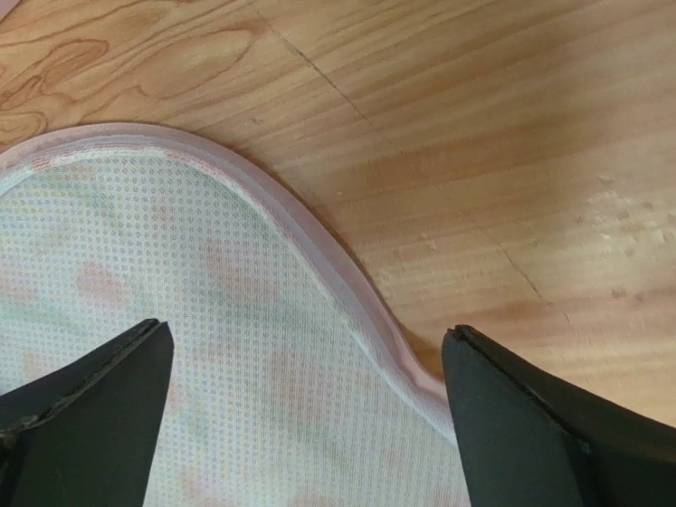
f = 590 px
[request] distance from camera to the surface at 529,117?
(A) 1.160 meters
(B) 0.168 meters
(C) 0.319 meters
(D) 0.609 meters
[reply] (B)
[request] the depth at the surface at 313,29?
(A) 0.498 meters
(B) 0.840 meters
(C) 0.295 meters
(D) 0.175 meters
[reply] (D)
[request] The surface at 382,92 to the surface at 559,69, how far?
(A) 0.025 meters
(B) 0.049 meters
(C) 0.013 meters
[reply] (B)
